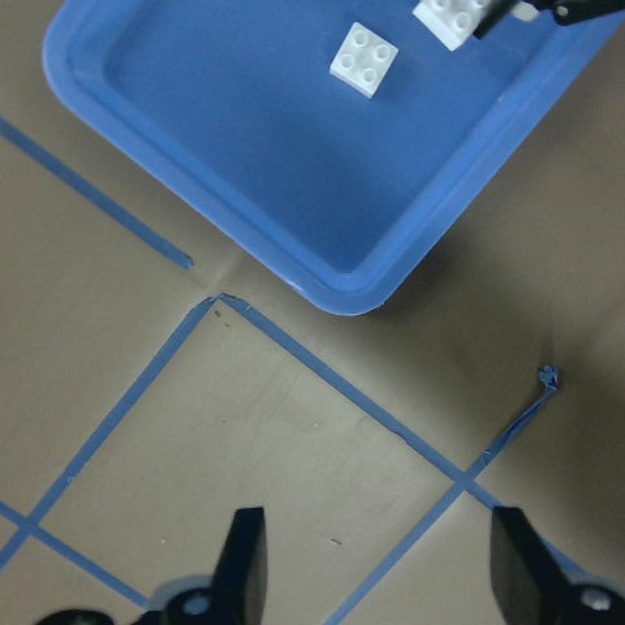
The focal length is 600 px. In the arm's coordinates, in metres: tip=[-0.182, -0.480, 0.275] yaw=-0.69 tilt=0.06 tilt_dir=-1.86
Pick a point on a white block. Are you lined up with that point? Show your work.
White block: pixel (363, 59)
Spot straight below the gripper: (346, 327)
Gap right in the picture ≈ 0.012 m
Gap up in the picture ≈ 0.179 m
Picture right, in the arm's axes = (cos(yaw), sin(yaw)) = (cos(-0.69), sin(-0.69)) = (0.771, -0.637)
Picture up, in the arm's axes = (-sin(yaw), cos(yaw)) = (0.637, 0.771)
Move = gap right · picture right + gap up · picture up = 0.012 · (0.771, -0.637) + 0.179 · (0.637, 0.771) = (0.123, 0.130) m
New position = tip + move = (-0.182, -0.480) + (0.123, 0.130) = (-0.059, -0.350) m
Distance to move = √(0.123² + 0.130²) = 0.179 m
Lined up (within 0.02 m)? 0.179 ≥ 0.02, so no
